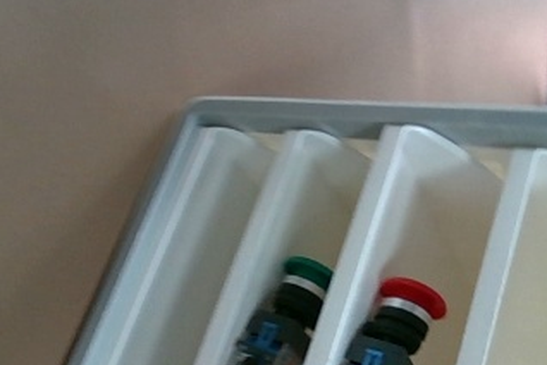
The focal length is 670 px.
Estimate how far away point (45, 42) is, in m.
0.33
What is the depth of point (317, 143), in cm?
38.9
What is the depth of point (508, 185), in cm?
32.4
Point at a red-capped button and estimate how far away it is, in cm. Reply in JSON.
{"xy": [411, 290], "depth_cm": 34.4}
